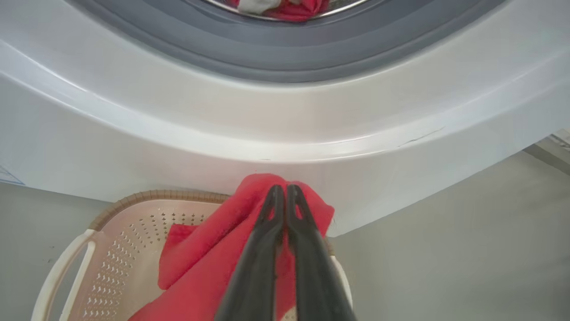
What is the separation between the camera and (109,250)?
265mm

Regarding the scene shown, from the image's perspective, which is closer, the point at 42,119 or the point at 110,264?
the point at 42,119

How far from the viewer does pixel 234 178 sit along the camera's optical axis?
24.9cm

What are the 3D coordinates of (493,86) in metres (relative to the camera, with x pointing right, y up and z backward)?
(0.154, 0.051, -0.154)

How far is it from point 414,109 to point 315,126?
0.274ft

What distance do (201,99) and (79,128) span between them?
4.46 inches

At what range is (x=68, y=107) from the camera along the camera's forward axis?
0.17 meters

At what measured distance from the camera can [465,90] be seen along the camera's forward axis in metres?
0.16

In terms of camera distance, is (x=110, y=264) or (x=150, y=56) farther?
(x=110, y=264)

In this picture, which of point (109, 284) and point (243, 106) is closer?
point (243, 106)

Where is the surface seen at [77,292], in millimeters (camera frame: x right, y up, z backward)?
(-223, -147, -219)

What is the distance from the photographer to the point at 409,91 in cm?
16.9

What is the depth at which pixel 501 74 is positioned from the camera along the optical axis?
0.15m

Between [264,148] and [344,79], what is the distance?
0.10 metres

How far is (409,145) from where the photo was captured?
0.635ft

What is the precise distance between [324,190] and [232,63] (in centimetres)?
17.8

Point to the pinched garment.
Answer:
[213,249]

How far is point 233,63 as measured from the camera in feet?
0.52
